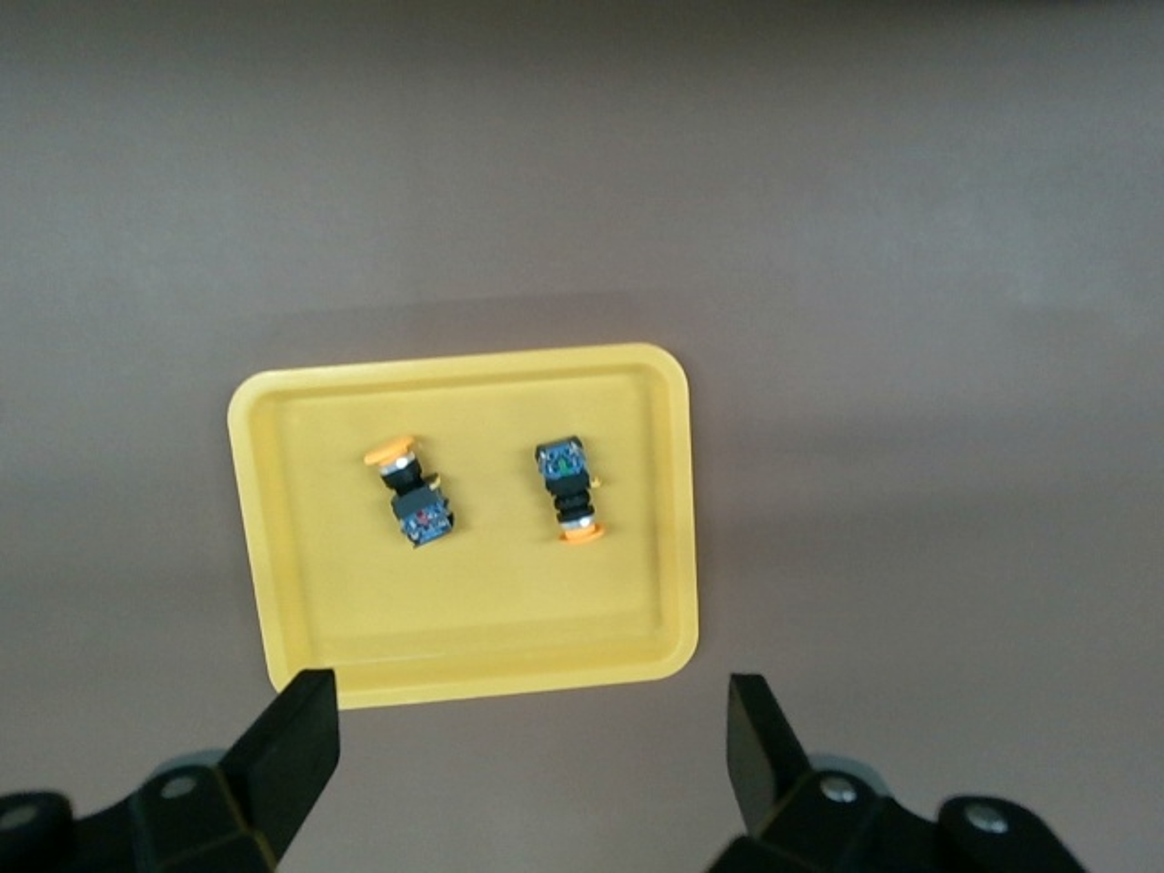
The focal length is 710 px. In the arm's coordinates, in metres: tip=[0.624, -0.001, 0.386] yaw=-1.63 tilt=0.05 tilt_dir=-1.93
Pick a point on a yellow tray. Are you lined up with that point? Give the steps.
Yellow tray: pixel (499, 608)
Where the gripper would land: (541, 456)
Offset right in the picture ≈ -0.037 m
Offset up in the picture ≈ -0.128 m
Picture right, in the arm's axes = (cos(yaw), sin(yaw)) = (cos(-1.63), sin(-1.63)) = (-0.059, -0.998)
Picture up, in the arm's axes = (-sin(yaw), cos(yaw)) = (0.998, -0.059)
Move = offset right * picture right + offset up * picture up = -0.037 * (-0.059, -0.998) + (-0.128) * (0.998, -0.059) = (-0.126, 0.044) m
Target = tip + move = (0.624, -0.001) + (-0.126, 0.044) = (0.498, 0.043) m
Length of the move = sqrt((-0.126)^2 + 0.044^2) = 0.133 m
Lined up (within 0.02 m)? 0.133 >= 0.02, so no
